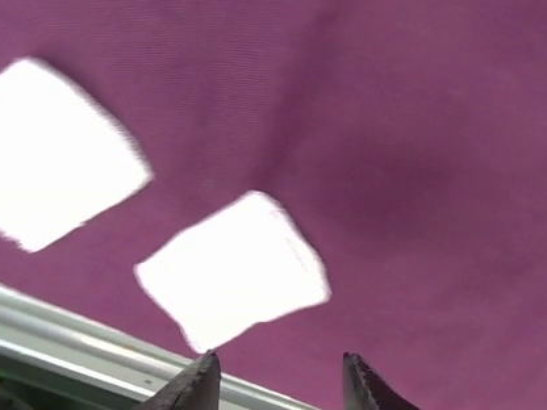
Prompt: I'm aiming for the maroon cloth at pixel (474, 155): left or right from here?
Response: right

